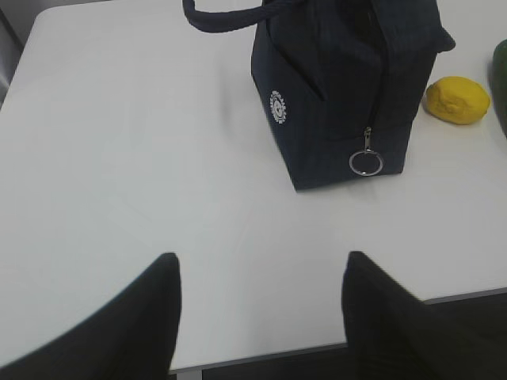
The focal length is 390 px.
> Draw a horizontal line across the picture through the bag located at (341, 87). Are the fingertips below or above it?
below
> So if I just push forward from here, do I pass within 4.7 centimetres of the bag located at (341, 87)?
no
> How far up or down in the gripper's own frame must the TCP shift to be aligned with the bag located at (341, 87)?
2.7 centimetres up
